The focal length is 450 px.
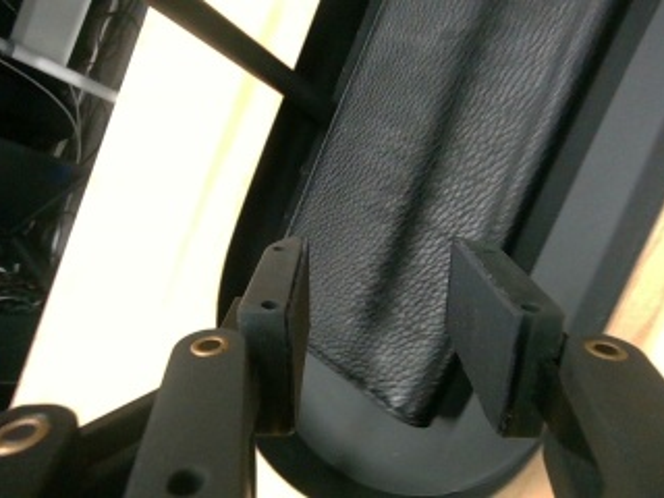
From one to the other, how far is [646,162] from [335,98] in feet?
0.424

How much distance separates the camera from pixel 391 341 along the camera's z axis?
0.559 feet

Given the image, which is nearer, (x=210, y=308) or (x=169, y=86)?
(x=210, y=308)

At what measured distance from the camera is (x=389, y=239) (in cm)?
17.5

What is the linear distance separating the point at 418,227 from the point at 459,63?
65 millimetres

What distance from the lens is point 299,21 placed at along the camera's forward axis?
0.254m

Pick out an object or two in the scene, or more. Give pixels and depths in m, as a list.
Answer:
- black leather wallet [436, 177]: 0.168 m

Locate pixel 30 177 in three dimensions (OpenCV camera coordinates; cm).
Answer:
(-88.6, -21.0, 131.3)

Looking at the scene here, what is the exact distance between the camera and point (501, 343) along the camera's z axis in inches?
3.06

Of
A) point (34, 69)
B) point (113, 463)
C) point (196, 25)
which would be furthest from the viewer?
point (34, 69)

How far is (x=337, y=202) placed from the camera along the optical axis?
7.61 inches

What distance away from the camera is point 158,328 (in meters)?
0.284

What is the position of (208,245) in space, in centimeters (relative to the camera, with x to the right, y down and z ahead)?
(-7.4, -0.2, 26.8)

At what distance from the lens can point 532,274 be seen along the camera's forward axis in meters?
0.165

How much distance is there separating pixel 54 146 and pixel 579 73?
1715 mm

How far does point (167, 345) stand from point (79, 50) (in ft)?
5.041

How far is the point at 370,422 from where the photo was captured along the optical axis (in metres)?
0.196

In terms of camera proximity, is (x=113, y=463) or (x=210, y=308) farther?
(x=210, y=308)
